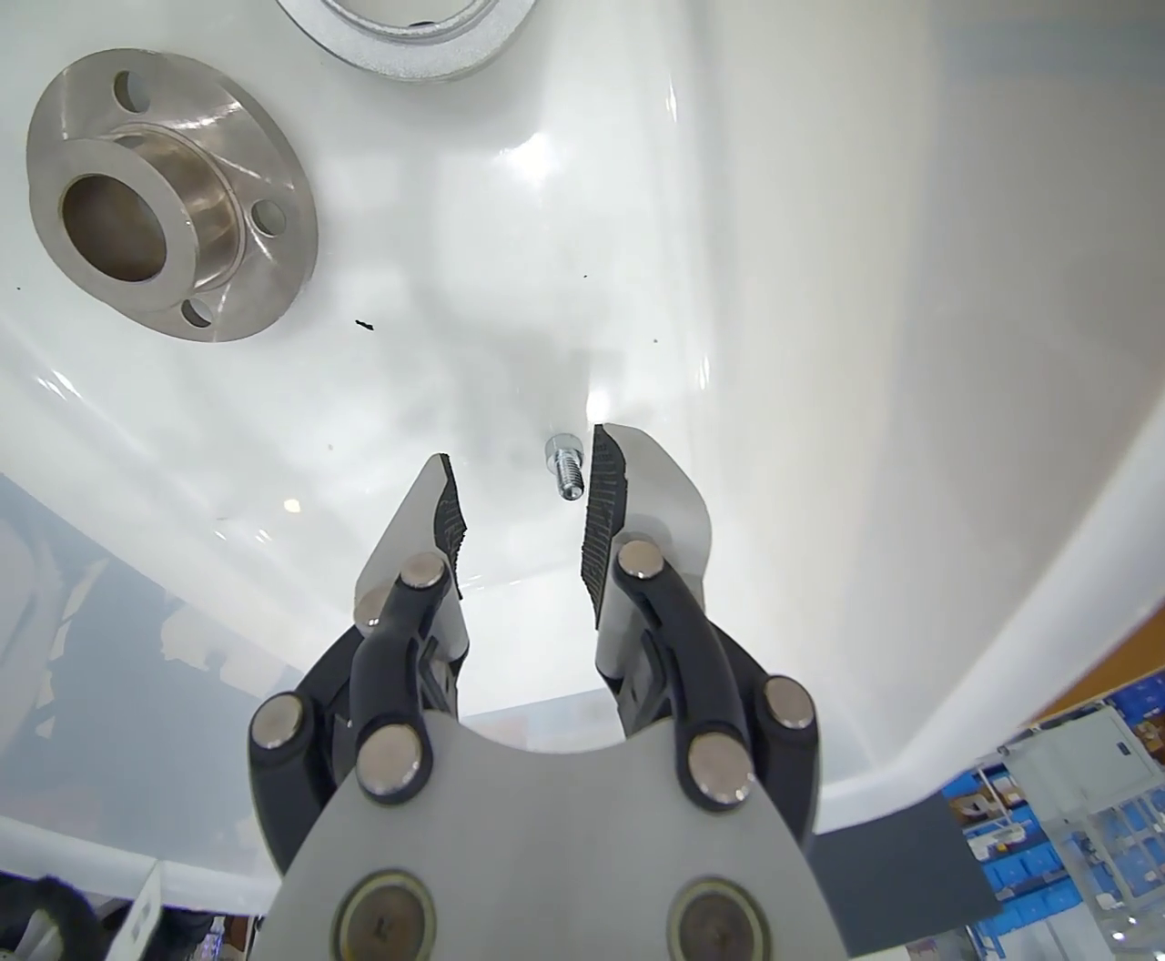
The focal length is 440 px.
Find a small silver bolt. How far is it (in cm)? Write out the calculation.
Position in the image: (562, 468)
Edge pixels: (565, 433), (565, 499)
Apparent size = 499 - 433 = 66 px
Actual size ≈ 2.1 cm
Distance from the camera = focal length * actual size / apparent size = 440 * 2.1 / 66 = 14.0 cm
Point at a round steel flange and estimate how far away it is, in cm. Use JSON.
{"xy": [172, 189], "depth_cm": 7.0}
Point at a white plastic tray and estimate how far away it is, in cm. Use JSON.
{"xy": [818, 363], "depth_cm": 13.2}
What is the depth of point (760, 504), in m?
0.174
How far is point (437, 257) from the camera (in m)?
0.103
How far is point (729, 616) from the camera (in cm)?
23.1
